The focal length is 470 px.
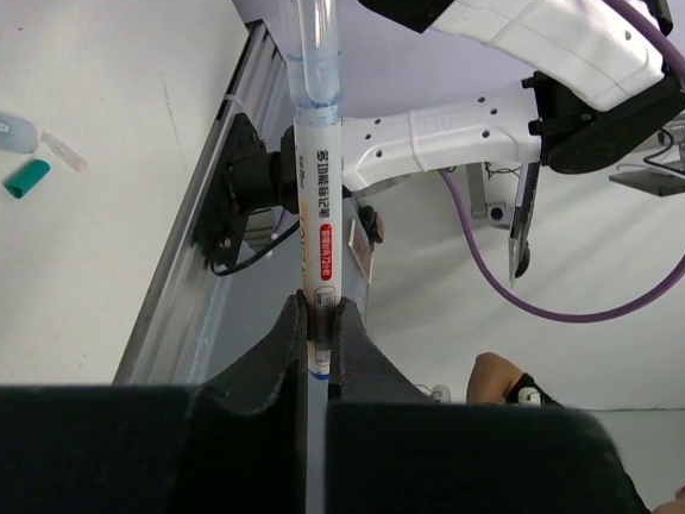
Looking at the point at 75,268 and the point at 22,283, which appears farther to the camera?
the point at 75,268

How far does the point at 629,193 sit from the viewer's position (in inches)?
40.99

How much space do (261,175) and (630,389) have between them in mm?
2136

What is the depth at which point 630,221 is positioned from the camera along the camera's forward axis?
1.124 meters

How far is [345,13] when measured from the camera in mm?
664

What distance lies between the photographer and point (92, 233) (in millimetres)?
364

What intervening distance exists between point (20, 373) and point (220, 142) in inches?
12.71

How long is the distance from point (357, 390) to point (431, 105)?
2.548 ft

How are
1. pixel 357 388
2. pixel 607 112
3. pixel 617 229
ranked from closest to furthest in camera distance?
pixel 357 388 < pixel 607 112 < pixel 617 229

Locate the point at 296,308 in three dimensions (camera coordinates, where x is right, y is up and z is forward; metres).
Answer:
(-0.012, -0.014, 0.127)

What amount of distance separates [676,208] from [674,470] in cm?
155.7

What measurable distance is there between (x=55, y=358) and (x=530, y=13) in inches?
15.18

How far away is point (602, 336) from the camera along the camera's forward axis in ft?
5.332

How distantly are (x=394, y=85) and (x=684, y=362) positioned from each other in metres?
1.705

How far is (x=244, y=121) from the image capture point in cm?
58.3

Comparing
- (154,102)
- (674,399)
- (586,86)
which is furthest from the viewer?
(674,399)

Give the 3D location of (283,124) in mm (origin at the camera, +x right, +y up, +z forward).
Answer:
(-91, 204, 716)

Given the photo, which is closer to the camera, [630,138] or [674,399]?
[630,138]

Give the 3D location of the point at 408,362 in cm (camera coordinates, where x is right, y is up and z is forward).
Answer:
(27.8, -44.3, 196.5)

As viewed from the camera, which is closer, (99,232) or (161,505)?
(161,505)

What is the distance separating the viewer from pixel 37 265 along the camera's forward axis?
12.49 inches

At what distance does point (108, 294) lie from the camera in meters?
0.373

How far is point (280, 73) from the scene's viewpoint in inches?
28.51
